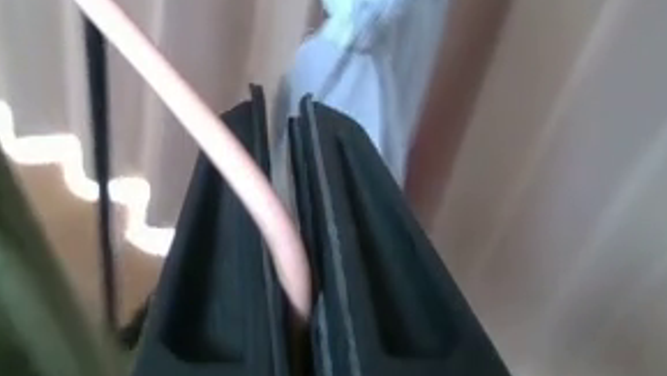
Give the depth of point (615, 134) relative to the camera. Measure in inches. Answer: Close to 29.7 inches.
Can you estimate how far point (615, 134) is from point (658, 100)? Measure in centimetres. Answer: I'd say 5.6 centimetres.
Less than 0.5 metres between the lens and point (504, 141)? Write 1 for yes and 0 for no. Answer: 0
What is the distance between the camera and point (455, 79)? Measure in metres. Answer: 0.770 metres or so.
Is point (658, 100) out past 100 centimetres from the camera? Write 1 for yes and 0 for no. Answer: 0
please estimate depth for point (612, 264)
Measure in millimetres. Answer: Around 880 millimetres.
